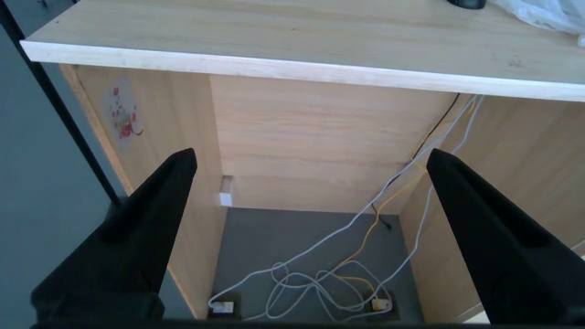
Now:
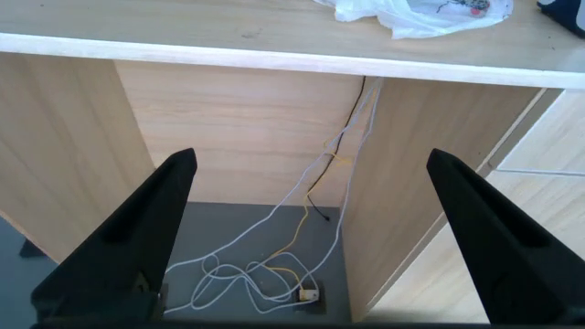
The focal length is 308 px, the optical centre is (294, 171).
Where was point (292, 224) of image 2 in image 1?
[355, 232]
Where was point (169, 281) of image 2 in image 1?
[242, 289]
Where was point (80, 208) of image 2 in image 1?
[188, 222]
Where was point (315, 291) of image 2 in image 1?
[388, 301]
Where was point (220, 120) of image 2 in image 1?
[302, 129]
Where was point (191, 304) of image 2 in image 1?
[266, 313]
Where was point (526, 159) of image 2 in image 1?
out of view
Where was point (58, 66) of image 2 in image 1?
[182, 78]
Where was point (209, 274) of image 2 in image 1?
[280, 283]
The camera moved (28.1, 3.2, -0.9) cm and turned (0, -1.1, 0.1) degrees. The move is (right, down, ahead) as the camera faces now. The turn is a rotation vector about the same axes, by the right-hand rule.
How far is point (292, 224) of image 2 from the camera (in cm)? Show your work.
In image 1: (355, 232)
Lens distortion: small
Without the rotation = (355, 232) rotated by (0, 1.1, -0.1) degrees = (361, 232)
Shift in x = 361 - 292 = 69 px
Pixels from centre = 361 - 294 = 67 px
Depth = (focal length · move right - pixels from centre · move ahead) / shift = (308 · 28.1 - 67 · (-0.9)) / 69 = (8654.8 - (-60.3)) / 69 = 8715.1 / 69 = 126.3 cm
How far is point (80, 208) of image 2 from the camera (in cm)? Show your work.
In image 1: (188, 222)
Lens distortion: small
Without the rotation = (188, 222) rotated by (0, 1.1, -0.1) degrees = (195, 222)
Shift in x = 195 - 80 = 115 px
Pixels from centre = 195 - 294 = -99 px
Depth = (focal length · move right - pixels from centre · move ahead) / shift = (308 · 28.1 - (-99) · (-0.9)) / 115 = (8654.8 - 89.1) / 115 = 8565.7 / 115 = 74.5 cm
